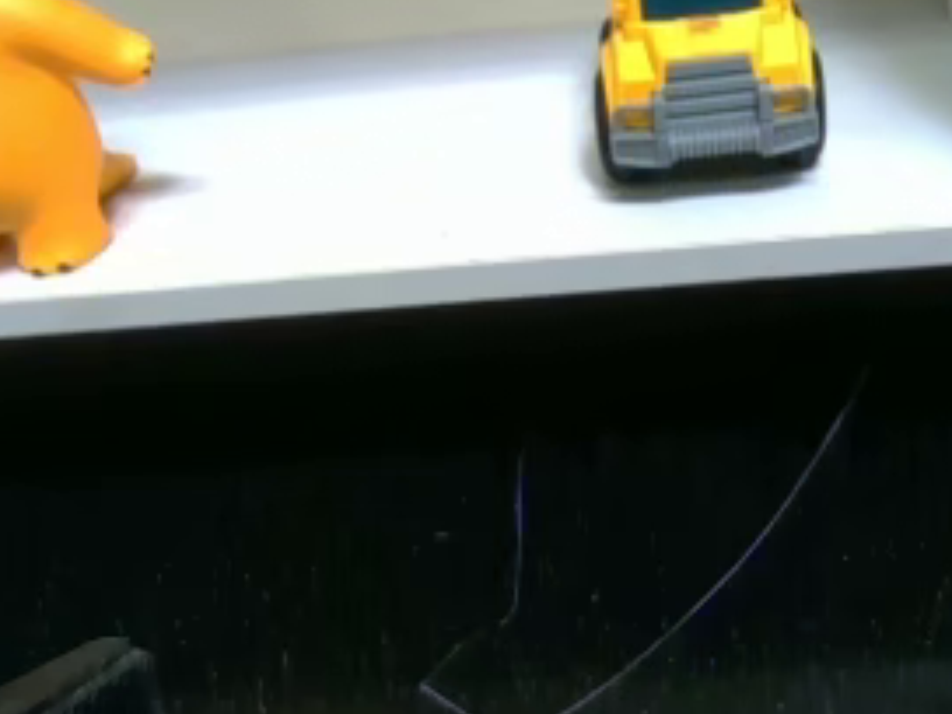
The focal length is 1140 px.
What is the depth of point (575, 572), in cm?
33.9
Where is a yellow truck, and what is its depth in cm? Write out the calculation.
Pixel: (712, 68)
Edge pixels: (602, 33), (798, 17)
Size in pixels = √((798 − 602)² + (33 − 17)²) = 197 px
Physical size ≈ 5.3 cm
Distance from the camera = focal length × physical size / size in pixels = 1140 × 5.3 / 197 = 30.7 cm
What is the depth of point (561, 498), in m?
0.37
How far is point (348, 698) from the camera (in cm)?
30.6
